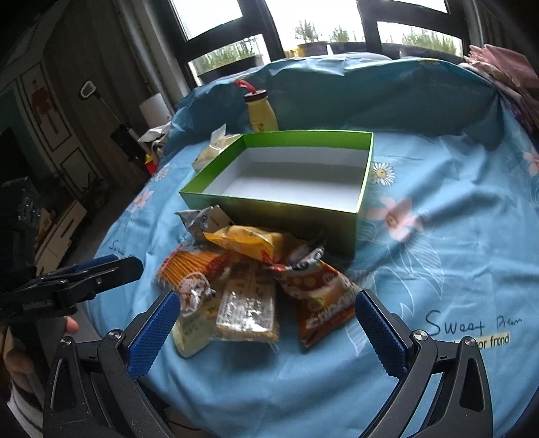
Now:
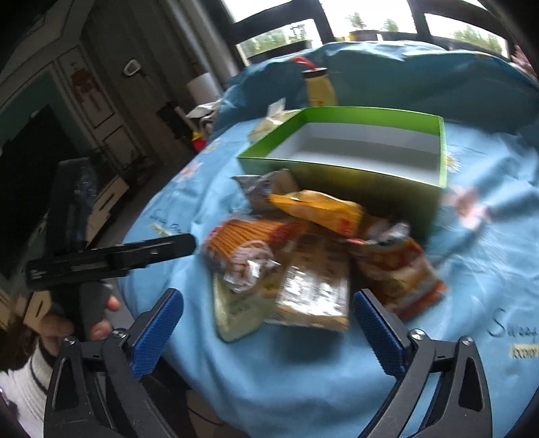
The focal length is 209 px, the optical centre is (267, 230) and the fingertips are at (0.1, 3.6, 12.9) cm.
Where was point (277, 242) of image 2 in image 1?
[212, 273]
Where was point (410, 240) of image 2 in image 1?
[323, 263]
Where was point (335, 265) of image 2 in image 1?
[263, 288]
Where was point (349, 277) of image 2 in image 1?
[275, 298]
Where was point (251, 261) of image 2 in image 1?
[193, 290]
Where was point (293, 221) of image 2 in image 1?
[226, 252]
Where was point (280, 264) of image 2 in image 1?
[216, 291]
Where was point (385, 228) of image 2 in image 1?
[306, 253]
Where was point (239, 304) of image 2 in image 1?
[189, 325]
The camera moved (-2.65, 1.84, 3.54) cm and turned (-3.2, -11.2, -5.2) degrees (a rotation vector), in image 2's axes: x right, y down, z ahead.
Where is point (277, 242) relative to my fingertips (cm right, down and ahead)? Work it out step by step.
Match in image 1: (212, 273)
Lens distortion: too large to triangulate
Depth by eye ≈ 18.2 cm
Right of the camera = (x - centre x) × depth / focal length = (277 - 267) × 18.2 / 209 = 0.9 cm
Down from the camera = (y - centre y) × depth / focal length = (242 - 230) × 18.2 / 209 = 1.0 cm
From the fingertips = (right, down, depth) - fingertips = (0.9, 1.0, 18.2) - (0.1, 3.6, 12.9) = (0.8, -2.6, 5.3) cm
If I closed now, would that point be between the fingertips? no
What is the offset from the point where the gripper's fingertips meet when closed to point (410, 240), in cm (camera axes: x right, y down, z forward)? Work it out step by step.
Match in image 1: (323, 263)
Lens distortion: too large to triangulate
Depth by eye ≈ 13.1 cm
Right of the camera ≈ 10.8 cm
Down from the camera ≈ 0.7 cm
From the fingertips = (right, down, depth) - fingertips = (10.8, 0.7, 13.1) - (0.1, 3.6, 12.9) = (10.7, -2.9, 0.2) cm
If I closed now, would that point be between the fingertips? no
